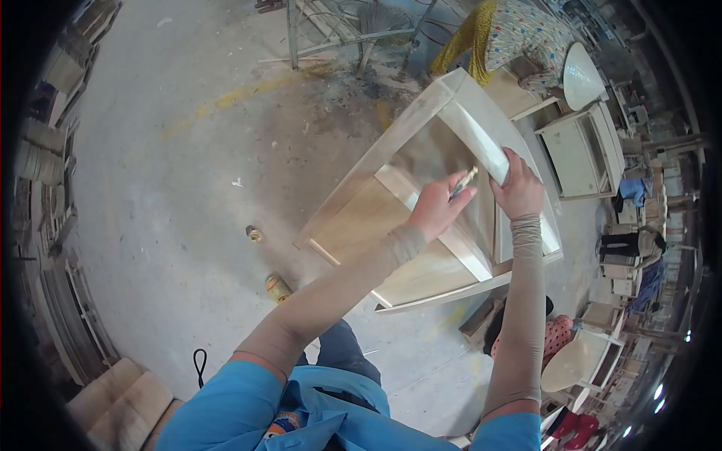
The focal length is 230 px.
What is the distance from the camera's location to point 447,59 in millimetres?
1217

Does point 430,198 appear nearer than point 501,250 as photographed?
Yes

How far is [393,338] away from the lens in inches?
51.53

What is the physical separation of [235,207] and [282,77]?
2.782 feet

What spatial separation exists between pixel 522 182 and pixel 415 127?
0.20 m

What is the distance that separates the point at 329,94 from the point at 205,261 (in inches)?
49.58

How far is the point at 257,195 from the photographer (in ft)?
3.80

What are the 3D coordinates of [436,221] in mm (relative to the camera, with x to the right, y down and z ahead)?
(93, 6, 300)

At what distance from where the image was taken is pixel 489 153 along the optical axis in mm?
334

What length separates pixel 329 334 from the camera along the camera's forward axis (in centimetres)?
74.8

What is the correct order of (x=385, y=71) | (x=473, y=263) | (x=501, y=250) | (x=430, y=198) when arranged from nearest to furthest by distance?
(x=430, y=198) < (x=473, y=263) < (x=501, y=250) < (x=385, y=71)

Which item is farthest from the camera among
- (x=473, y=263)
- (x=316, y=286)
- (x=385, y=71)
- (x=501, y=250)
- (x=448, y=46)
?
(x=385, y=71)

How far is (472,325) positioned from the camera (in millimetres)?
1553

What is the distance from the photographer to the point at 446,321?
138.9cm

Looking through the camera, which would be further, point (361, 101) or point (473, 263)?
point (361, 101)

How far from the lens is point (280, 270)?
1.16 m

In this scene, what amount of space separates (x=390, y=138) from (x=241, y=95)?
1243 mm

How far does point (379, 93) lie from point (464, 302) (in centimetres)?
150.9

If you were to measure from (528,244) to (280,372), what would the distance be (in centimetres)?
39.2

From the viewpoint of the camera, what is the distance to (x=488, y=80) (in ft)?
3.35

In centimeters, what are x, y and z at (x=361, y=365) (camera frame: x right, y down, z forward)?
(-1.3, 39.5, 51.9)

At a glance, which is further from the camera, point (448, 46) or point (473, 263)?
point (448, 46)

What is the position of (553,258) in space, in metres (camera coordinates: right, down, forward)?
(0.403, 0.090, 0.371)
